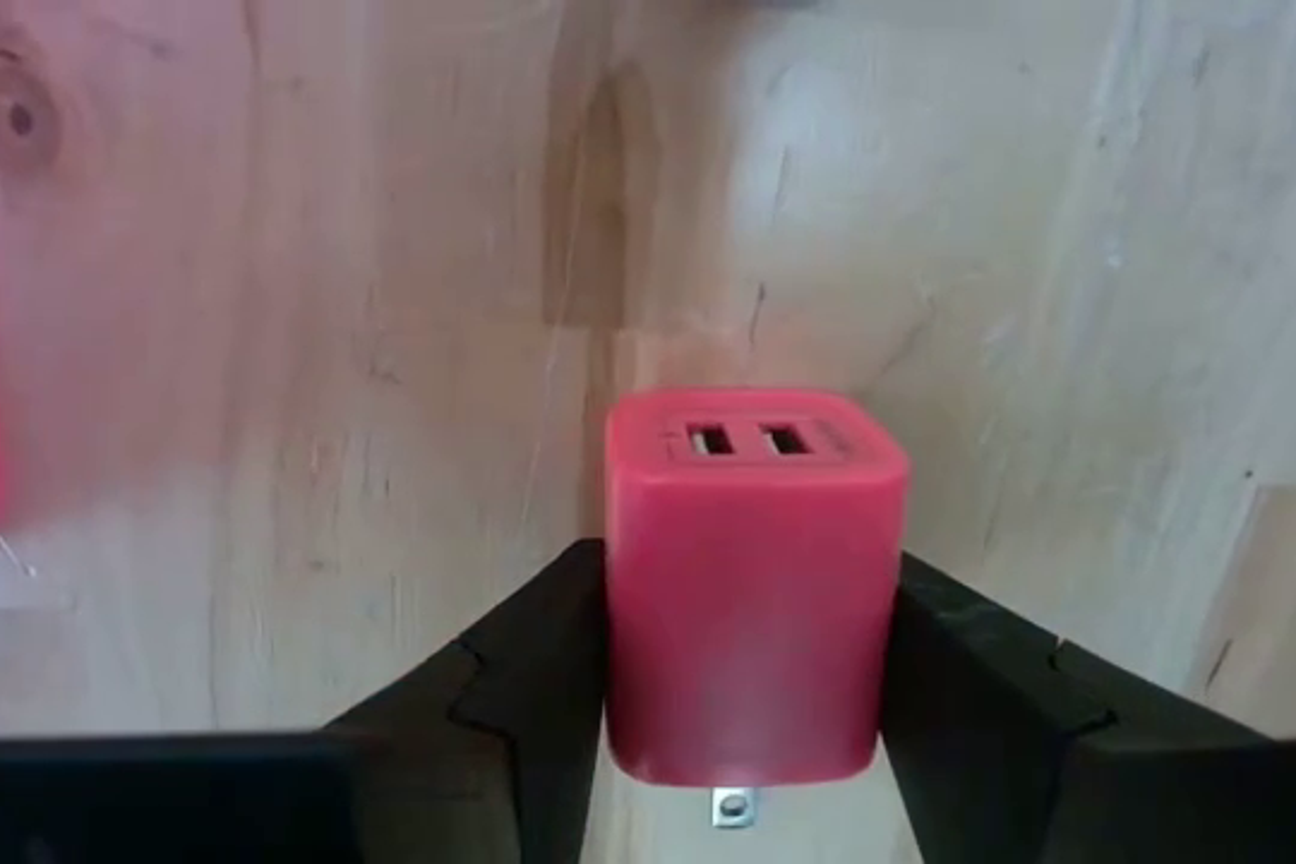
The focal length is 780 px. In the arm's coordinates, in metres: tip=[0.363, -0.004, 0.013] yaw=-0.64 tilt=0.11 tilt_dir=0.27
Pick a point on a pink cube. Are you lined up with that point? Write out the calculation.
Pink cube: pixel (757, 598)
Where the gripper would land: (735, 574)
Error right in the picture ~ -0.002 m
Error up in the picture ~ 0.009 m (measured parallel to the ground, though from here the point appears below the landing spot)
Picture right, in the arm's axes = (cos(yaw), sin(yaw)) = (cos(-0.64), sin(-0.64)) = (0.802, -0.597)
Picture up, in the arm's axes = (-sin(yaw), cos(yaw)) = (0.597, 0.802)
Move = error right * picture right + error up * picture up = -0.002 * (0.802, -0.597) + 0.009 * (0.597, 0.802) = (0.004, 0.008) m
New position = tip + move = (0.363, -0.004) + (0.004, 0.008) = (0.367, 0.004) m
Distance to move = sqrt(0.004**2 + 0.008**2) = 0.009 m
Lined up (within 0.02 m)? 0.009 < 0.02, so yes
